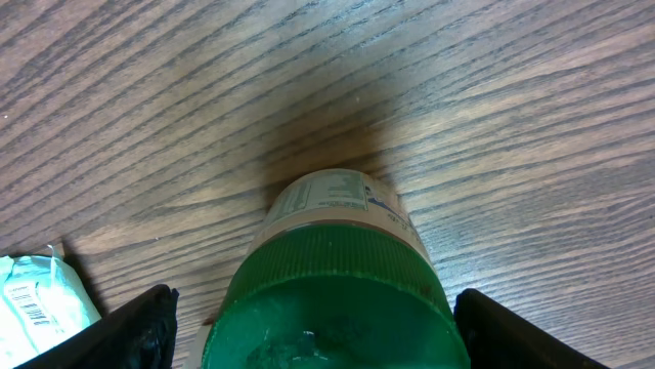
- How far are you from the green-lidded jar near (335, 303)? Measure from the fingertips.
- ~2.7 centimeters
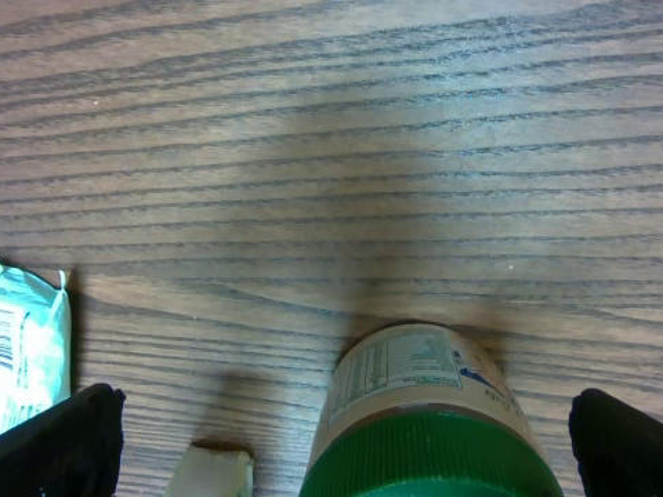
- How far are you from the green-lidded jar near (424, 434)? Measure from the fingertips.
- ~1.6 centimeters
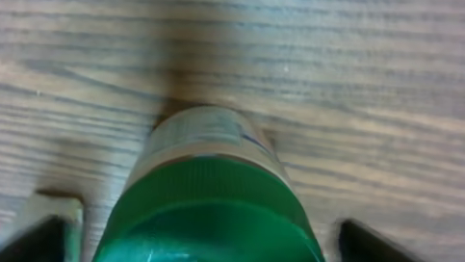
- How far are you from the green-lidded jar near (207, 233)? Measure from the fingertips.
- ~2.3 centimeters
